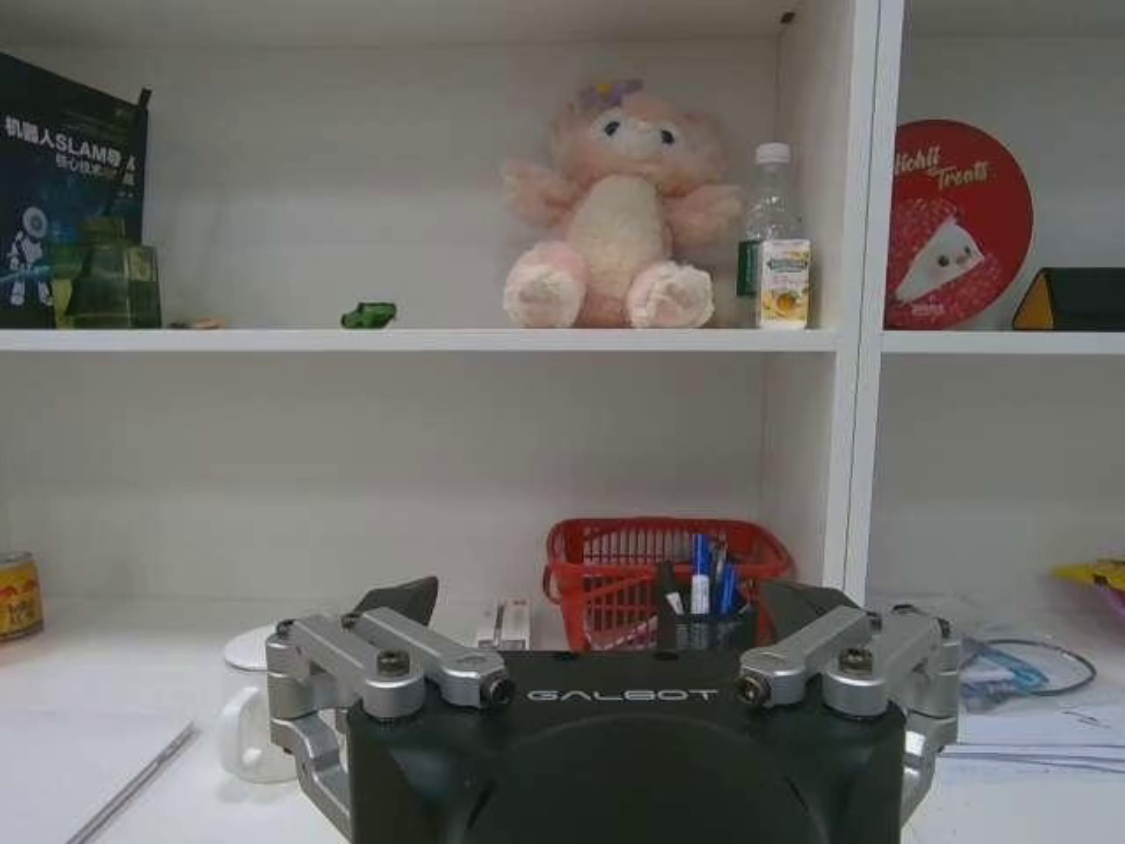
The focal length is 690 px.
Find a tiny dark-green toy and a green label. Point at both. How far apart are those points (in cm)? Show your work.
Tiny dark-green toy: pixel (368, 315), depth ≈ 73.0 cm
Green label: pixel (747, 269), depth ≈ 68.9 cm
Difference across the image ≈ 39.2 cm
Depth difference = 73.0 − 68.9 = 4.1 cm
Total distance = √(difference across the image² + depth difference²) = √(39.2² + 4.1²) = 39.4 cm
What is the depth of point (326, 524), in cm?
88.4
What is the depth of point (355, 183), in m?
0.82
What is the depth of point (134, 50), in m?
0.80
